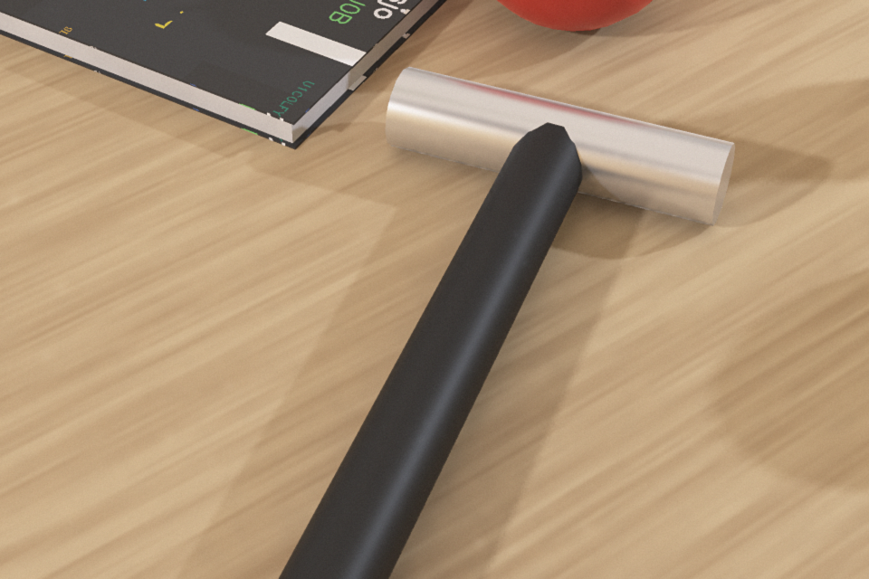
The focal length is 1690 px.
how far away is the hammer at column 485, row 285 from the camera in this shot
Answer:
485 mm.
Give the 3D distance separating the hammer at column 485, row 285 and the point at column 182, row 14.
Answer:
184 mm.
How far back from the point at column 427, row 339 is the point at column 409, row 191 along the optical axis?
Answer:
83 mm.
